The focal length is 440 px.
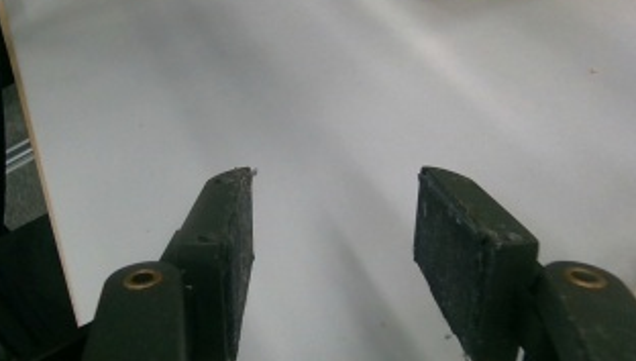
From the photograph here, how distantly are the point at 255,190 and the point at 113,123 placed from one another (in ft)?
0.291

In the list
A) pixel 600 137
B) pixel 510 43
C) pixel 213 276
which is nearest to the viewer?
pixel 213 276

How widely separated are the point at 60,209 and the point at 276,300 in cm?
11.0

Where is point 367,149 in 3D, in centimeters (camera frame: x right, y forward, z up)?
(2.0, 18.0, 1.2)

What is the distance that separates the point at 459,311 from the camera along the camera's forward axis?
8.2 cm

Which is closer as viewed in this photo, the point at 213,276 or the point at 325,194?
the point at 213,276

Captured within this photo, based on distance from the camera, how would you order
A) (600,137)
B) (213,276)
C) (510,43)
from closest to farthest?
(213,276)
(600,137)
(510,43)

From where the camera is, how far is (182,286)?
0.067 metres

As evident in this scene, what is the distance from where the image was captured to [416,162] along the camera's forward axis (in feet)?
0.568

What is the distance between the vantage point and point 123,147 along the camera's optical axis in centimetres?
20.3

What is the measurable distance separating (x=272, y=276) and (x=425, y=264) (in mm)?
74

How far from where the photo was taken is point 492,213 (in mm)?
80

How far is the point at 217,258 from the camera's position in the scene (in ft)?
0.236

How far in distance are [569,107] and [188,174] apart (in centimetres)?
15.6

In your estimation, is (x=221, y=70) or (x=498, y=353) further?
(x=221, y=70)

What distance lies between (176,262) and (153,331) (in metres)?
0.016

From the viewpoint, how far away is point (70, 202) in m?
0.191

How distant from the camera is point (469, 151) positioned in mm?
171

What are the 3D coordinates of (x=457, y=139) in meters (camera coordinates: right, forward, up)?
(0.054, 0.175, 0.016)

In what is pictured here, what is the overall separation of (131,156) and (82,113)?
0.149ft

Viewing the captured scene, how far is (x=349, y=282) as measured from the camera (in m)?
0.152

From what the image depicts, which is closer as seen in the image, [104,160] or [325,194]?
[325,194]

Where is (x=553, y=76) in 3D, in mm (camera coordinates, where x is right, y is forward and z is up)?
(96, 183, 42)
